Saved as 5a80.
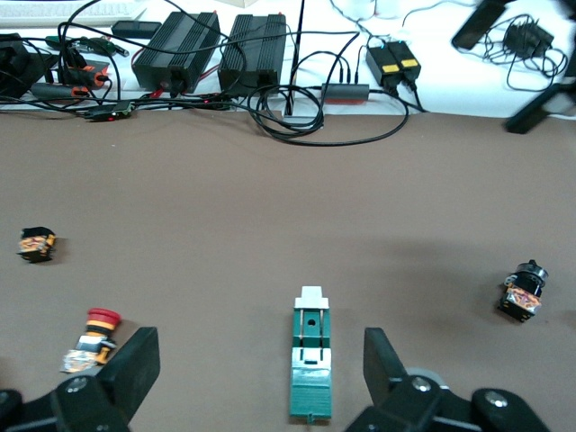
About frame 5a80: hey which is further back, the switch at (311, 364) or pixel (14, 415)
switch at (311, 364)
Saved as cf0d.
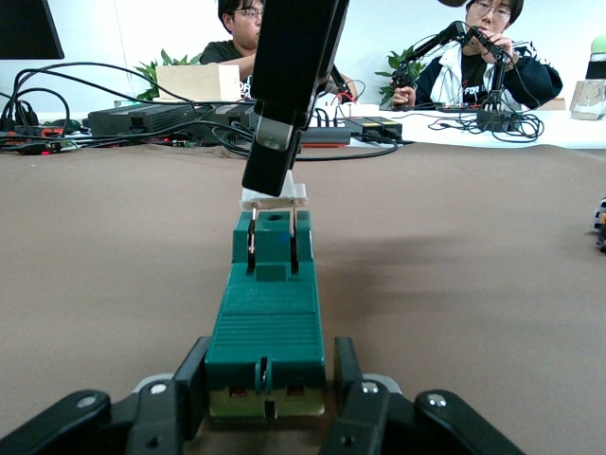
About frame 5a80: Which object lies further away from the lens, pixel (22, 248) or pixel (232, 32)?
pixel (232, 32)
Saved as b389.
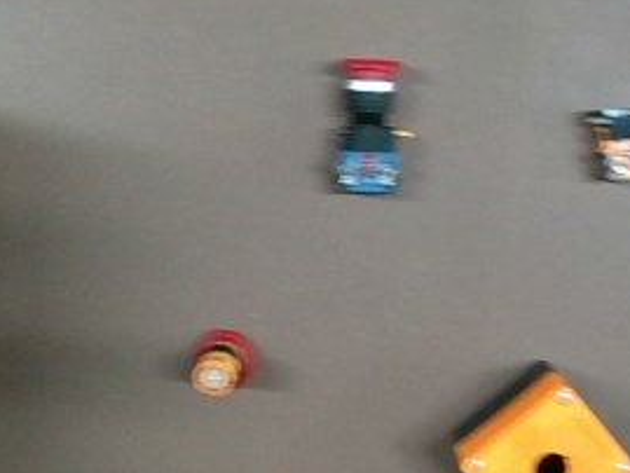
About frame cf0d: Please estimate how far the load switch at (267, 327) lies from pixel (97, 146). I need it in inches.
24.8
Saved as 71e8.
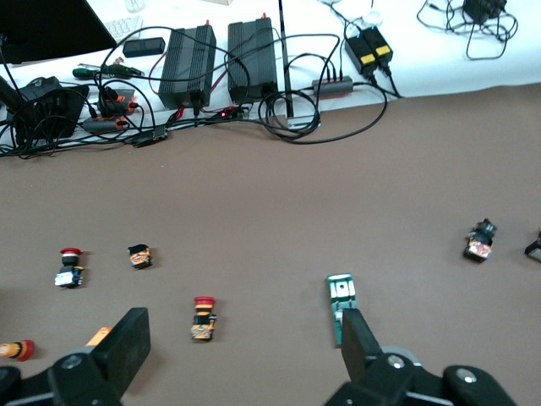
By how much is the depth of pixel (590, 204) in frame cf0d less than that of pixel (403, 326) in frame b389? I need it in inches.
8.3
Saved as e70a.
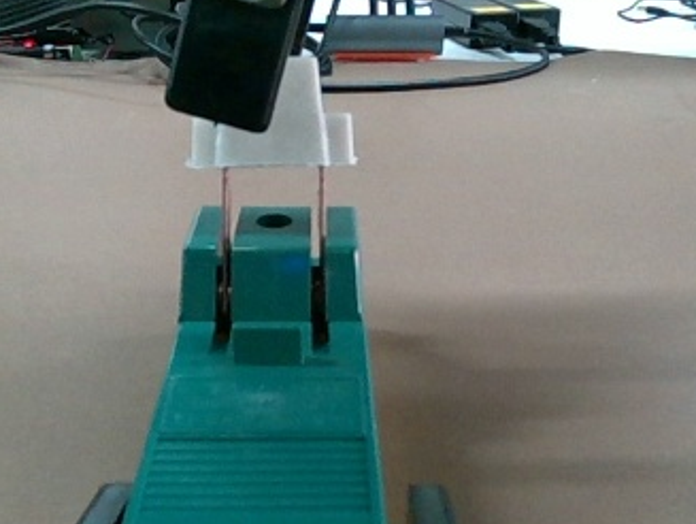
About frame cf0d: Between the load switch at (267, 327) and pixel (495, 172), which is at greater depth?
pixel (495, 172)
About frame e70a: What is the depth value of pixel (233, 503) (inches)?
5.4
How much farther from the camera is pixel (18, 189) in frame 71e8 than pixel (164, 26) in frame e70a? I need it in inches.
7.4
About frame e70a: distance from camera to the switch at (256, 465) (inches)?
5.8
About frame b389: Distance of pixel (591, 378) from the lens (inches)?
22.5
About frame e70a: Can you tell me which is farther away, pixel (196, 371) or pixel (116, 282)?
pixel (116, 282)
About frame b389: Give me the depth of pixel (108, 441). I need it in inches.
23.2
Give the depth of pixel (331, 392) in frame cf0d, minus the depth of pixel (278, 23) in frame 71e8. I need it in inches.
-31.4
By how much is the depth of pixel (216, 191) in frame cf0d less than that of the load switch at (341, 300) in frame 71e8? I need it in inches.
6.3
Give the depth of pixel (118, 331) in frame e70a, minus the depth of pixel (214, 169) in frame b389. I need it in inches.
-12.4
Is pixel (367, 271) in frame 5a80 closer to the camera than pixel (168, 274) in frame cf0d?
no
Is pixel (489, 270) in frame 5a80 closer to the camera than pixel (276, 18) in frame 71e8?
yes
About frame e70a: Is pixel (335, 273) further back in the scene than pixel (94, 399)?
no
